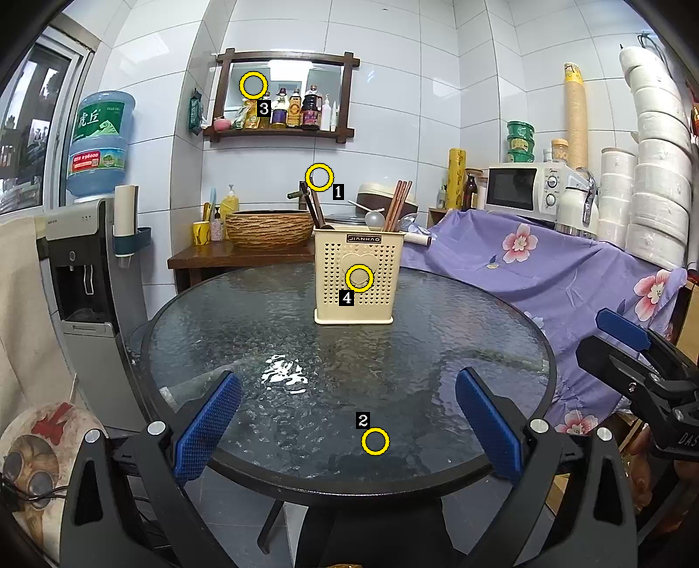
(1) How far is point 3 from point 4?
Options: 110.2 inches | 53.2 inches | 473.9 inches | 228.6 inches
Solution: 53.2 inches
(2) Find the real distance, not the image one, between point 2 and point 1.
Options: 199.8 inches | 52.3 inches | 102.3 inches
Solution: 52.3 inches
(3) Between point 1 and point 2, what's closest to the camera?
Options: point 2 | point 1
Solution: point 2
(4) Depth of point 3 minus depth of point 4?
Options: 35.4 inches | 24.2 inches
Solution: 24.2 inches
